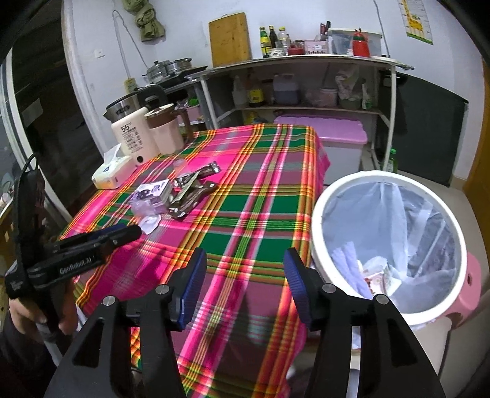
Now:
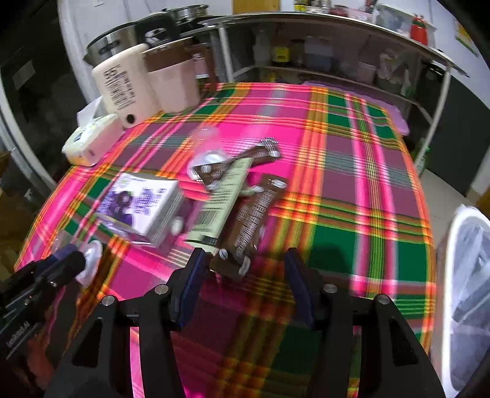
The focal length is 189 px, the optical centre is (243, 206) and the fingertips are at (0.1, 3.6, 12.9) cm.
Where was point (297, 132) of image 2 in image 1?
[234, 156]
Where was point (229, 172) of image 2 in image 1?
[190, 179]
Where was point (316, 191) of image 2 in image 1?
[232, 182]
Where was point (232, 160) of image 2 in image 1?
[193, 174]
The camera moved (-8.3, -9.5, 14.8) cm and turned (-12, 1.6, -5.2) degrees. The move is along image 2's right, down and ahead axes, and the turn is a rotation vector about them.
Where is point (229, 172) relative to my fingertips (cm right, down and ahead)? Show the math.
Match in image 1: (190, 179)
Lens distortion: too large to triangulate
Depth: about 15.7 cm
Right of the camera = (x - centre x) * depth / focal length = (229 - 243) * 15.7 / 189 = -1.2 cm
Down from the camera = (y - centre y) * depth / focal length = (172 - 206) * 15.7 / 189 = -2.8 cm
From the fingertips = (right, down, depth) - fingertips = (-1.2, -2.8, 15.7) - (0.1, 3.6, 12.9) = (-1.3, -6.4, 2.8) cm
Is that point where the fingertips would close? no
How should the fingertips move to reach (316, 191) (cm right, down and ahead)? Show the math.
Match in image 1: (232, 182)
Lens distortion: small
Without the rotation = (232, 182) rotated by (12, -1.6, 5.2) degrees = (230, 139)
Parallax in x = 230 - 316 = -86 px
Pixels from centre = 230 - 243 = -13 px
Depth = (focal length * move right - pixels from centre * move ahead) / parallax = (189 * (-8.3) - (-13) * 14.8) / (-86) = (-1568.7 - (-192.4)) / (-86) = -1376.3 / (-86) = 16.0 cm
Right of the camera: about 6.5 cm
Down from the camera: about -1.4 cm
From the fingertips = (right, down, depth) - fingertips = (6.5, -1.4, 16.0) - (0.1, 3.6, 12.9) = (6.4, -5.0, 3.1) cm
Is that point where the fingertips would close? no
